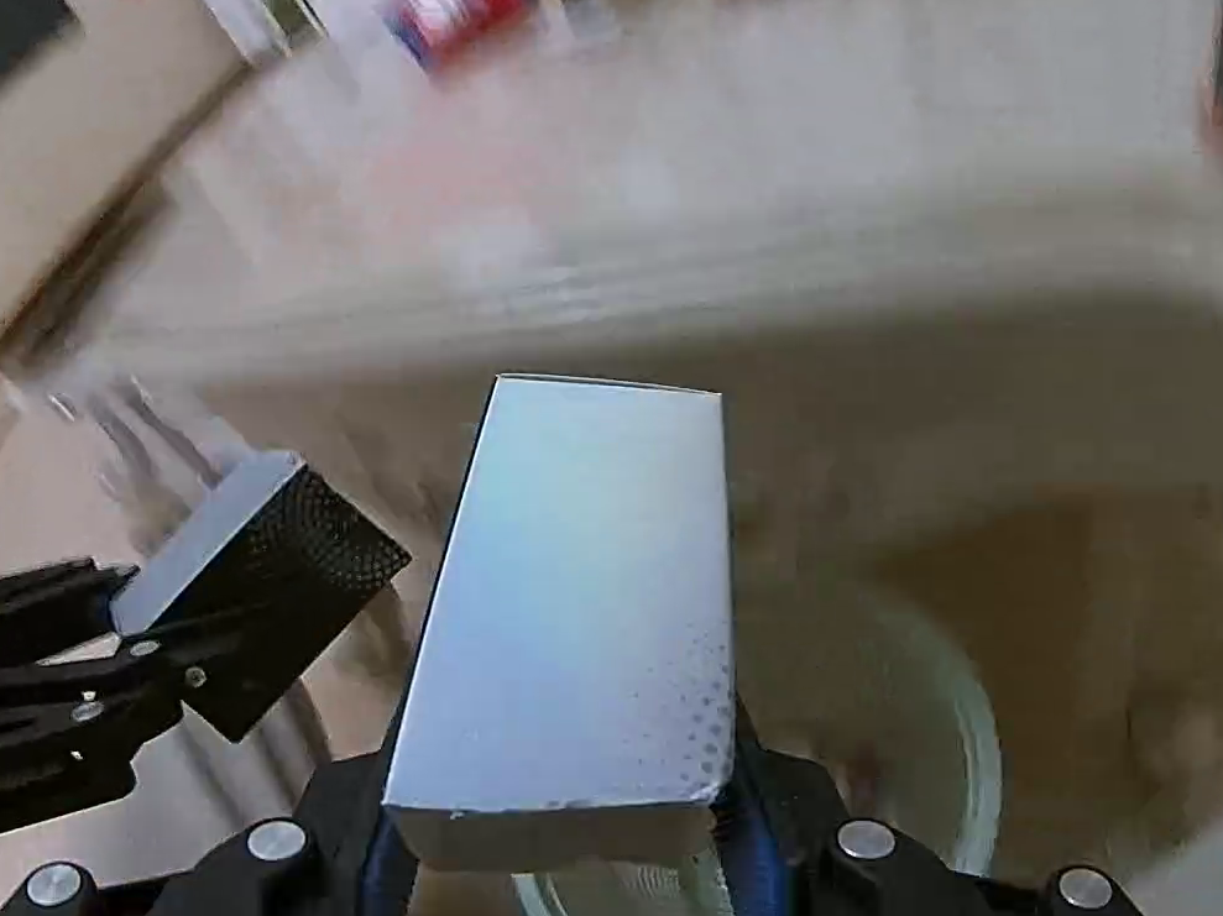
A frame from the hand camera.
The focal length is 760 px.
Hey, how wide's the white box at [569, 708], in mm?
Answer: 41 mm
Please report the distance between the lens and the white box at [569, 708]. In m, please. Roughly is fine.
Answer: 0.09 m
